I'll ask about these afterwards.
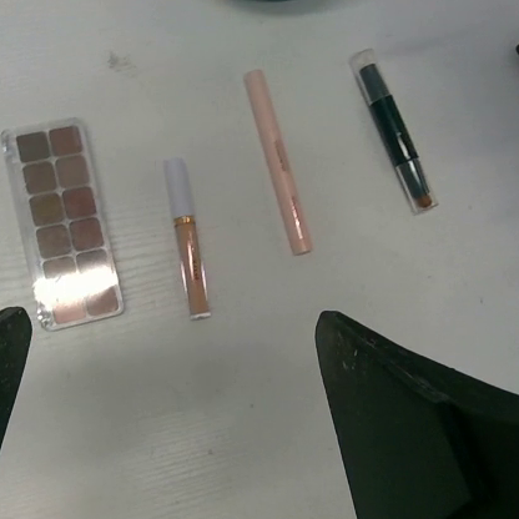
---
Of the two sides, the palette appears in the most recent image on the left.
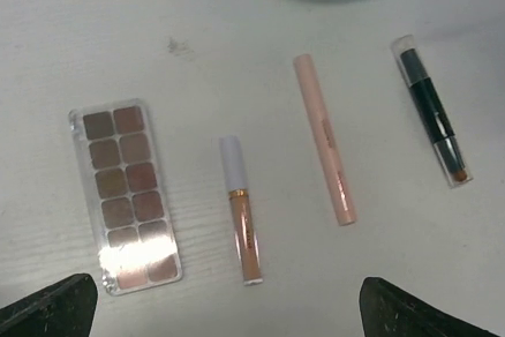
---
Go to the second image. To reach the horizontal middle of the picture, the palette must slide right.
